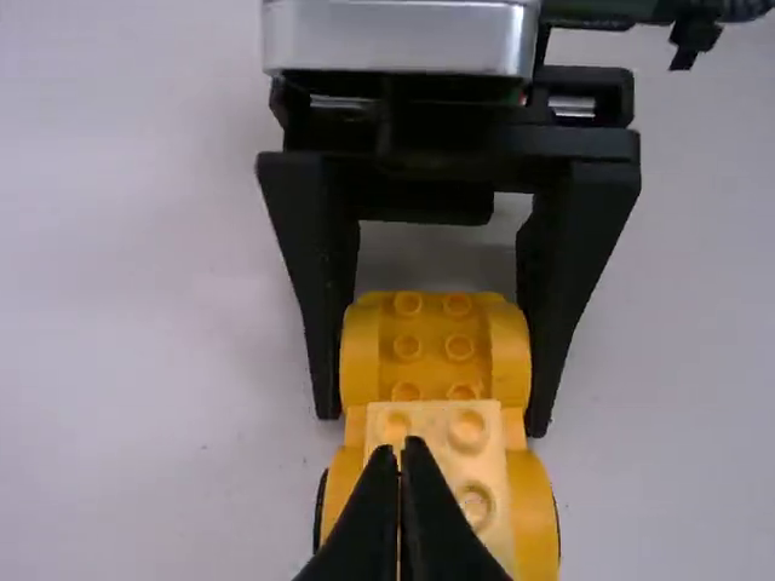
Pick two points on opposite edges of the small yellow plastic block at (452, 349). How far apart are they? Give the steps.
Actual size ≈ 5.2 cm
Endpoints: (340, 349), (528, 349)
Apparent size = 528 − 340 = 188 px
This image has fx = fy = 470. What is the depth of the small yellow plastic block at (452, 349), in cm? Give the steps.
Distance from the camera = focal length × actual size ÷ apparent size = 470 × 5.2 ÷ 188 = 13.0 cm
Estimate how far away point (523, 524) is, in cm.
10.8
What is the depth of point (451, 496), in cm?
7.0
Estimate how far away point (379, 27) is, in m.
0.074
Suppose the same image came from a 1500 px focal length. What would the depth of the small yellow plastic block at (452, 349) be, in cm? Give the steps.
Distance from the camera = focal length × actual size ÷ apparent size = 1500 × 5.2 ÷ 188 = 41.5 cm
